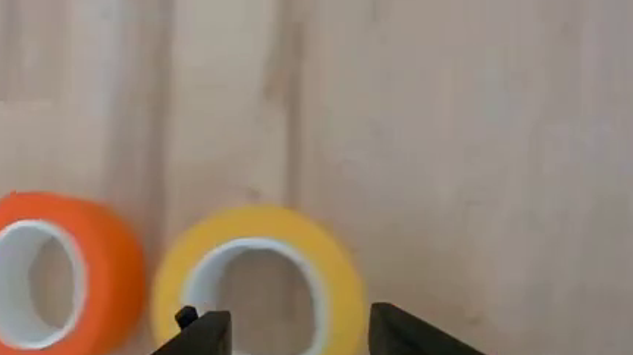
**Identify the one nearer the gripper fingertips: the orange tape roll seen at column 52, row 282 or the yellow tape roll seen at column 259, row 311.**
That's the yellow tape roll.

